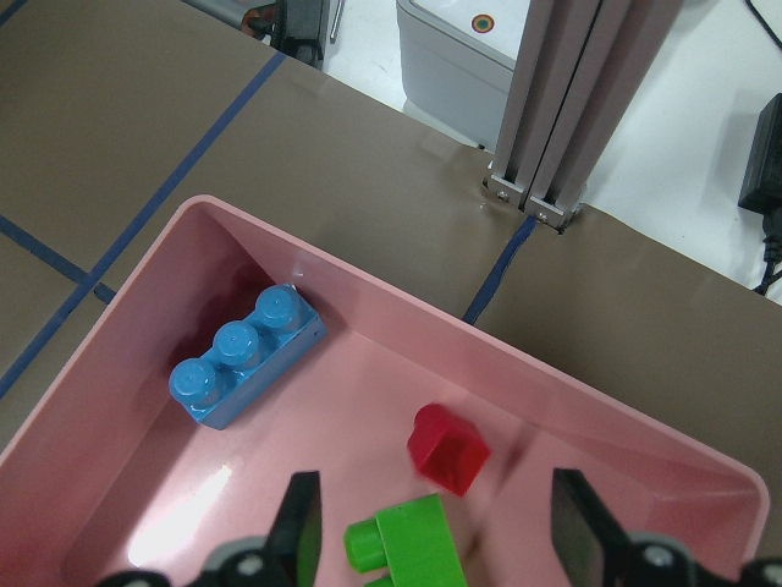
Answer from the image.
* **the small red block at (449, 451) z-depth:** 33.5 centimeters
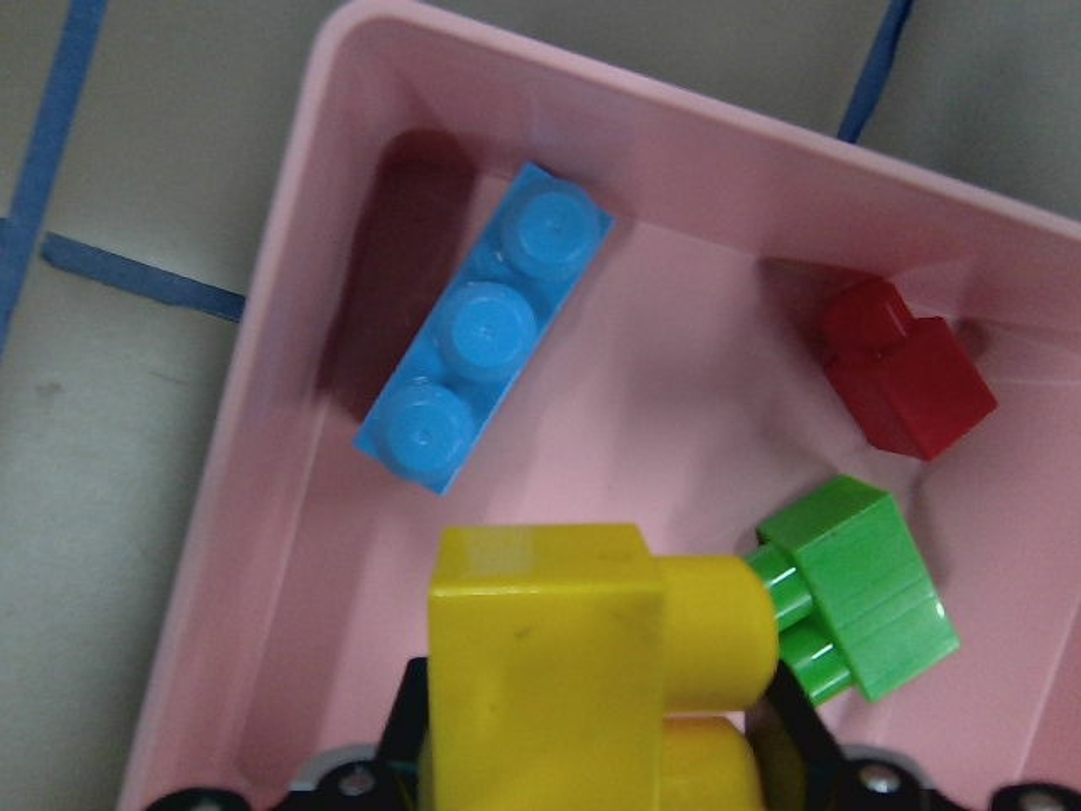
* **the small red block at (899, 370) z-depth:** 24.5 centimeters
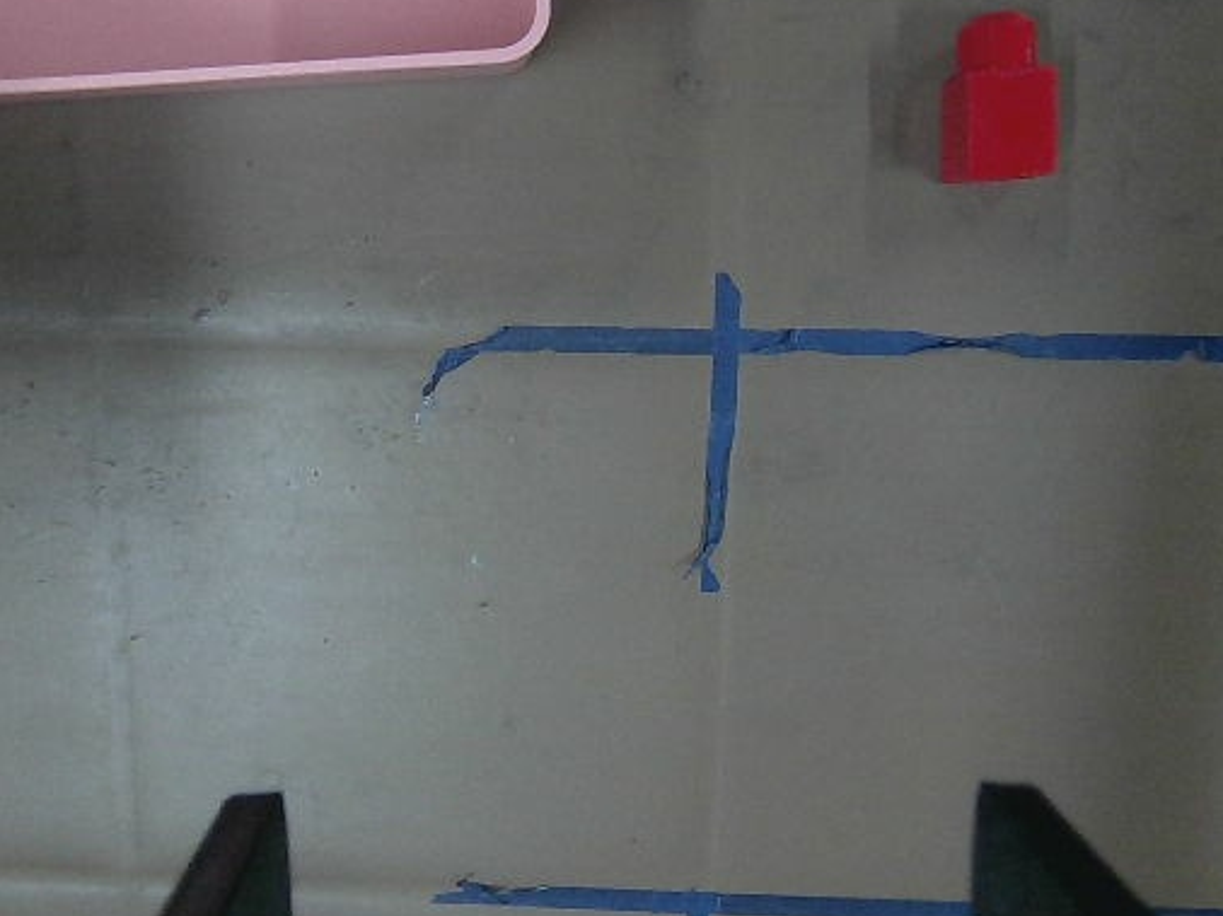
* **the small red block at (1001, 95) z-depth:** 38.0 centimeters
